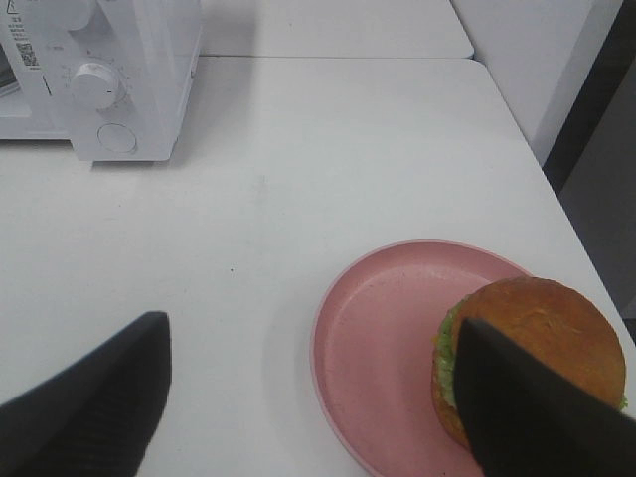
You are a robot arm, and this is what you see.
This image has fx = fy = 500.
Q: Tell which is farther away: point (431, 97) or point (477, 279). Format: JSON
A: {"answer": "point (431, 97)"}
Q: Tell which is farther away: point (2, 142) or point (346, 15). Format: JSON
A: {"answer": "point (346, 15)"}
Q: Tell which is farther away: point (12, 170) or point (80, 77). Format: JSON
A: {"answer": "point (12, 170)"}
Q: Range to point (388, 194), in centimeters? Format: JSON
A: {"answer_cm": 50.9}
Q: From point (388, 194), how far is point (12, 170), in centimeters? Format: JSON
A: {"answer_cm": 38.4}
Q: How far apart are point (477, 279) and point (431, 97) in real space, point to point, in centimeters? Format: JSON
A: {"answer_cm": 29.0}
